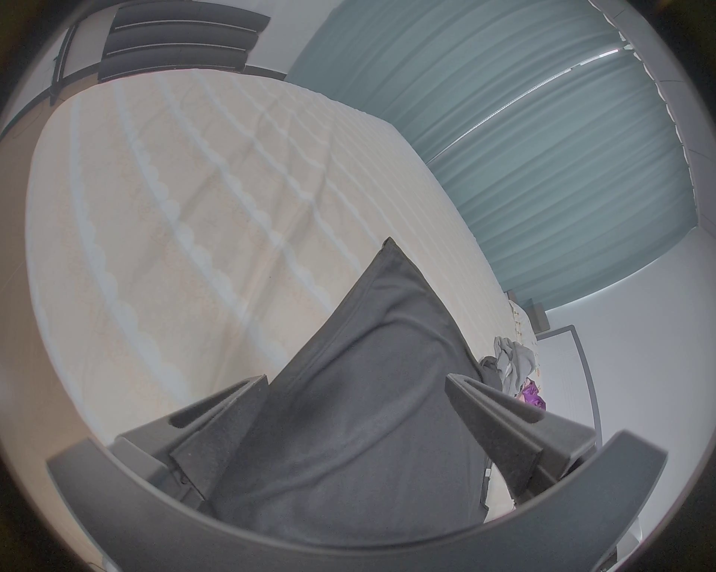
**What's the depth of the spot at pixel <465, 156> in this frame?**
43.6 in.

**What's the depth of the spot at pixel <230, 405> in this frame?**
2.3 in.

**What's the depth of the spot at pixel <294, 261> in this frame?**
7.9 in.

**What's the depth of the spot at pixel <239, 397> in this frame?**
2.6 in.

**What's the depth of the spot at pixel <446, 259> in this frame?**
20.7 in.

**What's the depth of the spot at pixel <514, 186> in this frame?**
41.7 in.

